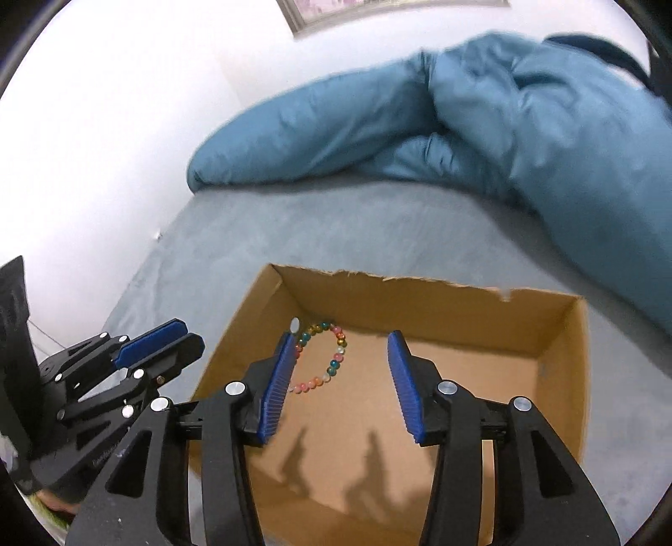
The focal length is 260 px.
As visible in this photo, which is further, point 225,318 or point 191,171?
point 191,171

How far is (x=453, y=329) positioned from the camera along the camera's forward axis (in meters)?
0.221

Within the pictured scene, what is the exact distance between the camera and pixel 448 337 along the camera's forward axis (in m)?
0.235

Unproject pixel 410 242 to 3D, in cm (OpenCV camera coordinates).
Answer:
(9.9, -5.2, 37.0)

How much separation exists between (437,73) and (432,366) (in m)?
0.404

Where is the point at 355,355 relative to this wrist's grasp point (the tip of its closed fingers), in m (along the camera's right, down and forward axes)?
(0.012, 0.050, 0.151)

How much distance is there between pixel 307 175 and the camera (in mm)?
546

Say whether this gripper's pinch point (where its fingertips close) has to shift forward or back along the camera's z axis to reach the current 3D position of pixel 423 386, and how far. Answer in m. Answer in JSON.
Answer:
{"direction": "back", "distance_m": 0.049}

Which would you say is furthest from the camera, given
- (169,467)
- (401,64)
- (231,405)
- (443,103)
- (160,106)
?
(160,106)

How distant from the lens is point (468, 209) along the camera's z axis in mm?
378

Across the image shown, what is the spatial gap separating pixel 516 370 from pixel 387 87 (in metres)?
0.454

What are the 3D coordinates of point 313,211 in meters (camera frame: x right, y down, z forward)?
(-0.058, -0.132, 0.497)

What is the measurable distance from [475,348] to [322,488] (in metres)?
0.209

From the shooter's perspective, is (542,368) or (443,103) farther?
(443,103)

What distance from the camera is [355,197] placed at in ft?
1.587

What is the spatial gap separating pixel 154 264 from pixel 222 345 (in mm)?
559

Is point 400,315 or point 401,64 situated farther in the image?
point 401,64

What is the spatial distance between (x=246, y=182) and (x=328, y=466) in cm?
65.8

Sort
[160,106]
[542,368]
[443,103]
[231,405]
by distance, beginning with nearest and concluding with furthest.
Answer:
[231,405] < [542,368] < [443,103] < [160,106]

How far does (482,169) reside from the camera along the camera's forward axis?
346 mm

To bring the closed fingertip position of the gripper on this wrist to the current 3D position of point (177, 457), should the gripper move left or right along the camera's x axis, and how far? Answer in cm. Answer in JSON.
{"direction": "left", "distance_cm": 5.0}

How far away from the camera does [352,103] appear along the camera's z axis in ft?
1.256

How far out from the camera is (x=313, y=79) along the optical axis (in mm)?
1352

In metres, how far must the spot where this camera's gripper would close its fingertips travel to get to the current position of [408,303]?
0.106

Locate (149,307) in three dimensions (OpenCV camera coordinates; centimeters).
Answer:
(-43.4, 6.5, 46.1)

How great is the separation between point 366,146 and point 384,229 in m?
0.178

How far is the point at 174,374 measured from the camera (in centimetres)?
12.2
